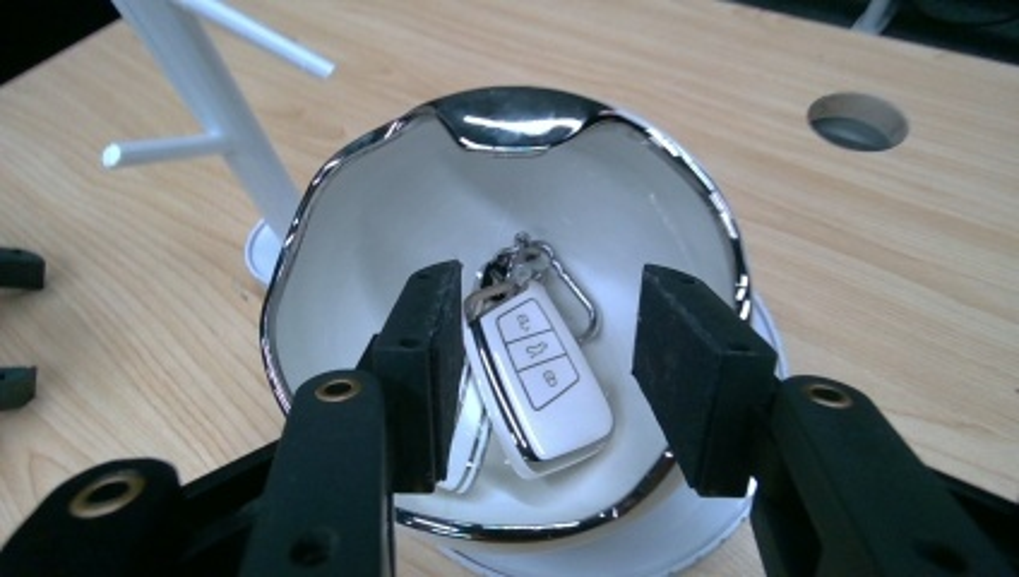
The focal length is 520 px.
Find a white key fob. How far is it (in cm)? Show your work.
Position in the image: (549, 414)
Edge pixels: (493, 307), (575, 462)
Size in pixels = √((575 − 493)² + (462 − 307)²) = 175 px
Real size ≈ 5.7 cm
Depth = focal length × real size ÷ size in pixels = 520 × 5.7 ÷ 175 = 16.9 cm
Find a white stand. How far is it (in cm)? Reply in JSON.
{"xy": [246, 152], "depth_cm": 20.5}
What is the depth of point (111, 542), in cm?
5.0
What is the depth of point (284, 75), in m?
0.368
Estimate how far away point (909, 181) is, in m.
0.259
